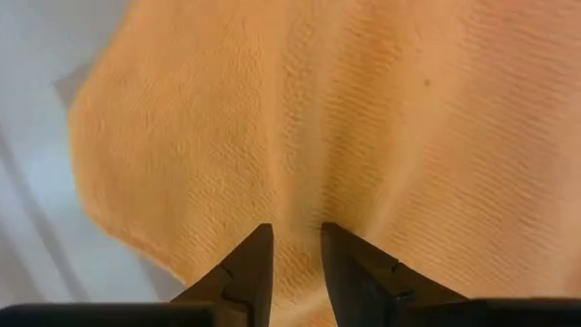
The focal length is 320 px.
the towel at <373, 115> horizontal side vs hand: right
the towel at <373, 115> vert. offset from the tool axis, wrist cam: up: 4 centimeters
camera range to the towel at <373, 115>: 10 centimeters
